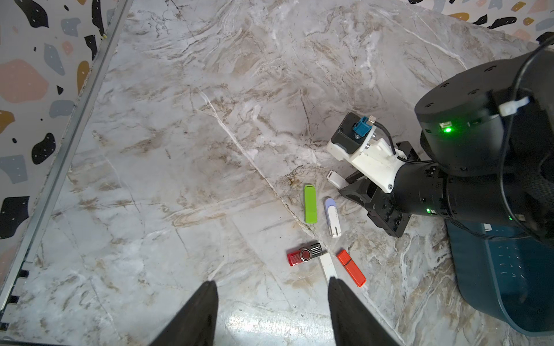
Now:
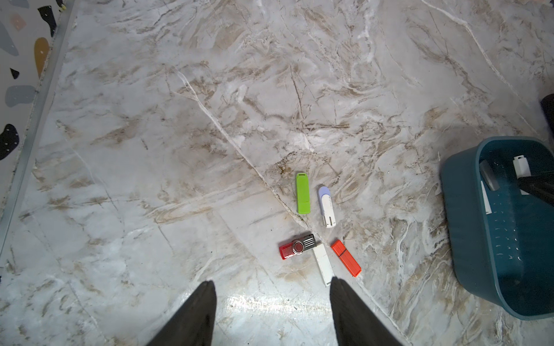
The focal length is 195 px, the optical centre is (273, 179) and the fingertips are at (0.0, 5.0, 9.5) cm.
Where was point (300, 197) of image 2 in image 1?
[308, 207]
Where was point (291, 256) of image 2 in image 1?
[298, 263]
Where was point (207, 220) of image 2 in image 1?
[220, 226]
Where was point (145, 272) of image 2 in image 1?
[161, 273]
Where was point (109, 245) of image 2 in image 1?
[130, 245]
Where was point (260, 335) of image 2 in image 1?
[267, 341]
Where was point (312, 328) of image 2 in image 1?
[318, 336]
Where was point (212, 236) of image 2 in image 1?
[225, 241]
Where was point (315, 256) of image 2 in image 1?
[321, 264]
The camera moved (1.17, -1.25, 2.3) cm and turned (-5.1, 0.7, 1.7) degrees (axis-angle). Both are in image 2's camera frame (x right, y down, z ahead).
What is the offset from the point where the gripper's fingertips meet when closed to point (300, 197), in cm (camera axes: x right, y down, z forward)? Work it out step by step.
In image 1: (308, 207)
Lens distortion: small
Without the rotation = (308, 207) rotated by (5.1, -0.7, -1.7) degrees = (306, 188)
Shift in y = 188 − 197 = -9 px, too small to triangulate
Estimated depth ≈ 29.1 cm
Right of the camera = (x − centre x) × depth ÷ focal length = (300 − 273) × 29.1 ÷ 195 = 4.0 cm
Down from the camera = (y − centre y) × depth ÷ focal length = (197 − 179) × 29.1 ÷ 195 = 2.7 cm
From the fingertips = (right, down, depth) − fingertips = (4.0, 2.7, 29.1) − (0.0, 5.0, 9.5) = (4.0, -2.3, 19.6) cm
Between the fingers? no
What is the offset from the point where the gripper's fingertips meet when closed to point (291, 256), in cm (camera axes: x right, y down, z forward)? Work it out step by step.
In image 1: (298, 263)
Lens distortion: small
Without the rotation = (298, 263) rotated by (5.1, -0.7, -1.7) degrees = (297, 242)
Shift in y = 242 − 256 = -14 px
Pixels from centre = 242 − 179 = 63 px
Depth = (focal length × move down − pixels from centre × move ahead) ÷ shift = (195 × (-1.25) − 63 × 2.3) ÷ (-14) = (-243.75 − 144.9) ÷ (-14) = -388.65 ÷ (-14) = 27.8 cm
Right of the camera ≈ 2.5 cm
Down from the camera ≈ 10.3 cm
From the fingertips = (right, down, depth) − fingertips = (2.5, 10.3, 27.8) − (0.0, 5.0, 9.5) = (2.5, 5.3, 18.3) cm
Between the fingers? no
